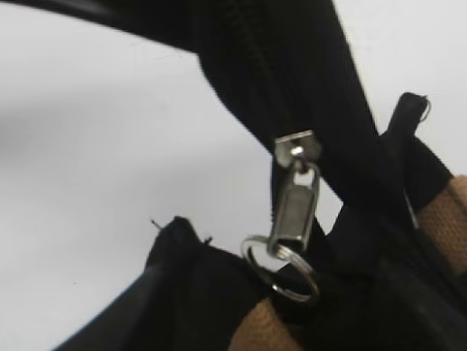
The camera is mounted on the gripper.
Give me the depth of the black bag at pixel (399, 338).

102mm.

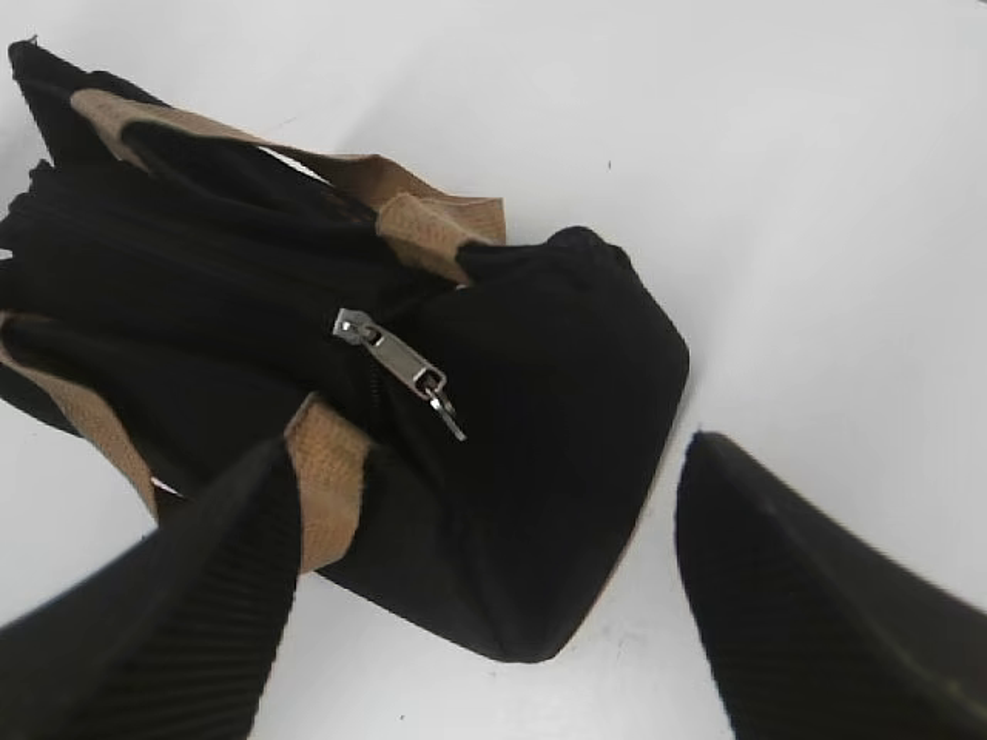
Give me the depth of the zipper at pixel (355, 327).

199mm.

